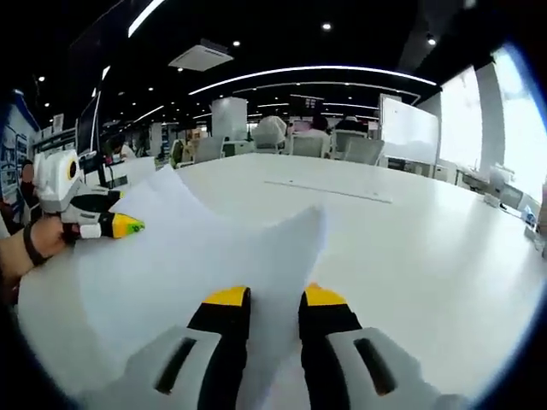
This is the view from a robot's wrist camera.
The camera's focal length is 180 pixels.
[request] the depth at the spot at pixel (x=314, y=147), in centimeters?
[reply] 214.7cm
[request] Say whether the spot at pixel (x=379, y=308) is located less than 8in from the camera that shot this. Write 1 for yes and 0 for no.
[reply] 1
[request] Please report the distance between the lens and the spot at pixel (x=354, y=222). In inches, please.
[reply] 9.4in
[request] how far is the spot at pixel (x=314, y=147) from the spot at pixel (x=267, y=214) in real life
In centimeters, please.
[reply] 210.4cm
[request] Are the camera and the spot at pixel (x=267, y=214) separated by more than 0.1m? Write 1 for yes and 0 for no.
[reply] 1
